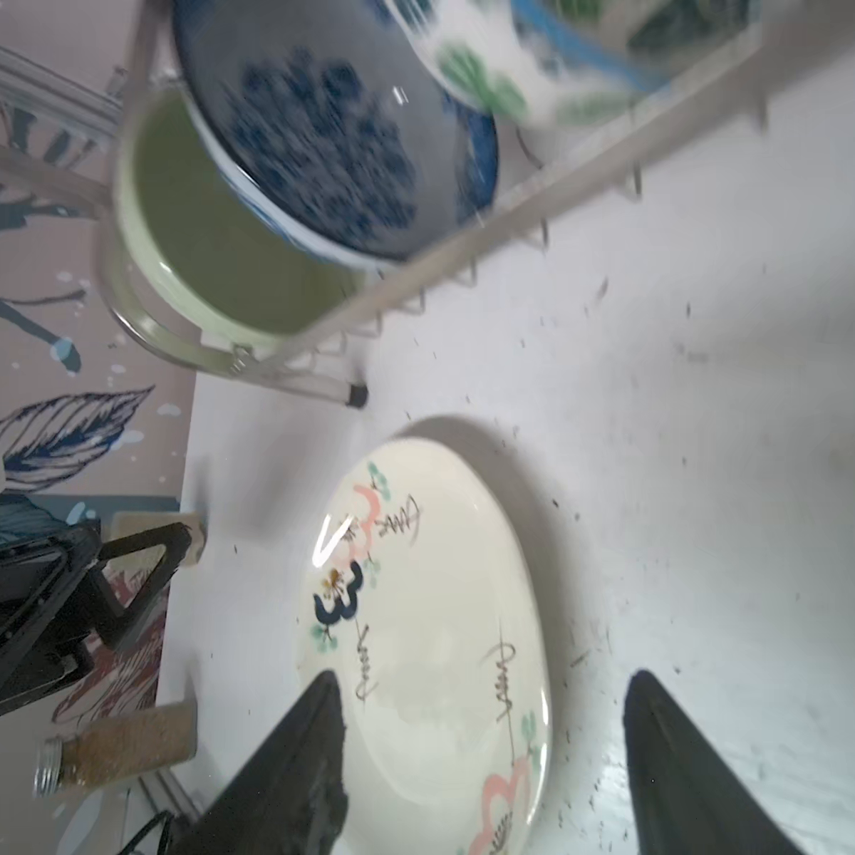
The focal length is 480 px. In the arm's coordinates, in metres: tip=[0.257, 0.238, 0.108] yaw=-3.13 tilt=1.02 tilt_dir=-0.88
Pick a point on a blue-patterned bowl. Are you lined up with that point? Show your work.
Blue-patterned bowl: pixel (357, 158)
Going straight down, the gripper lands at: (688, 636)
Offset right in the picture ≈ -0.096 m
Offset up in the picture ≈ 0.188 m
Picture right, in the arm's axes = (cos(yaw), sin(yaw)) = (cos(-3.13), sin(-3.13)) = (-1.000, -0.012)
Picture up, in the arm's axes = (-sin(yaw), cos(yaw)) = (0.012, -1.000)
Move = offset right × picture right + offset up × picture up = -0.096 × (-1.000, -0.012) + 0.188 × (0.012, -1.000) = (0.098, -0.187) m
Goal = tip + move = (0.257, 0.238) + (0.098, -0.187) = (0.355, 0.051) m
Length of the move = √(0.098² + (-0.187)²) = 0.211 m
Lined up (within 0.02 m)? 0.211 ≥ 0.02, so no
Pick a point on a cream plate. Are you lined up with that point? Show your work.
Cream plate: pixel (419, 618)
Going straight down, the gripper lands at: (688, 636)
Offset right in the picture ≈ -0.133 m
Offset up in the picture ≈ -0.004 m
Picture right, in the arm's axes = (cos(yaw), sin(yaw)) = (cos(-3.13), sin(-3.13)) = (-1.000, -0.012)
Picture up, in the arm's axes = (-sin(yaw), cos(yaw)) = (0.012, -1.000)
Move = offset right × picture right + offset up × picture up = -0.133 × (-1.000, -0.012) + (-0.004) × (0.012, -1.000) = (0.133, 0.006) m
Goal = tip + move = (0.257, 0.238) + (0.133, 0.006) = (0.390, 0.244) m
Length of the move = √(0.133² + 0.006²) = 0.133 m
Lined up (within 0.02 m)? 0.133 ≥ 0.02, so no
